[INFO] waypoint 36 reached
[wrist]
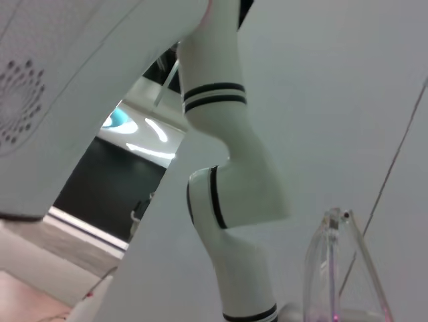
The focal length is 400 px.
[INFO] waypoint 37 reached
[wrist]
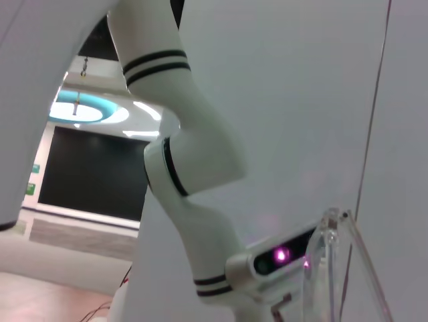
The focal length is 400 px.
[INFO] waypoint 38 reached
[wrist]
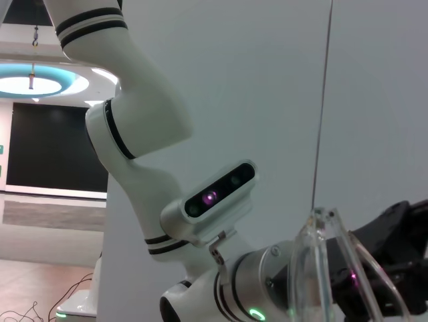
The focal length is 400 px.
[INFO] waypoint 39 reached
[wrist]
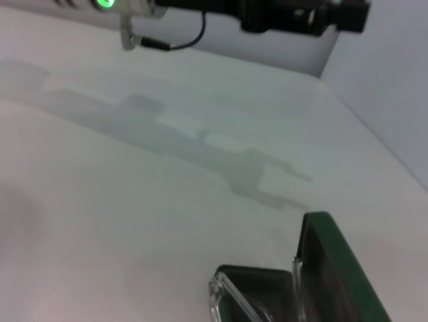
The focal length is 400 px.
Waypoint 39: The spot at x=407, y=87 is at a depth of 22.9 in.
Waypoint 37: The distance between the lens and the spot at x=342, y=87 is 28.8 in.
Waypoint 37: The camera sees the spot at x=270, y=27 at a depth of 30.1 in.
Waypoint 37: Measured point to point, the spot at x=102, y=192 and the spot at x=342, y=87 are 133.3 in apart.
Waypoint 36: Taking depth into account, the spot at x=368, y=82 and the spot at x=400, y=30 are 5.3 in apart.
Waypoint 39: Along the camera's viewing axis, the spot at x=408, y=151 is 22.2 in out.
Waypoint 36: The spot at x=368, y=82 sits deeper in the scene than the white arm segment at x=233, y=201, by 16.5 in.
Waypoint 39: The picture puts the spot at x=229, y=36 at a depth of 27.7 in.
